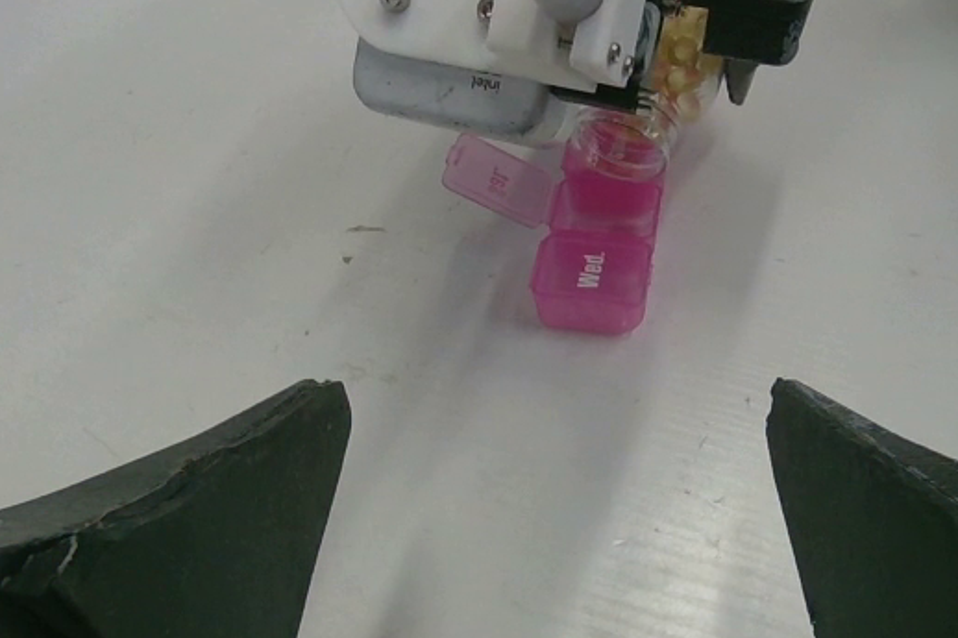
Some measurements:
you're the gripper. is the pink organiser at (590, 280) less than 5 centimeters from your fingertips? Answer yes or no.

no

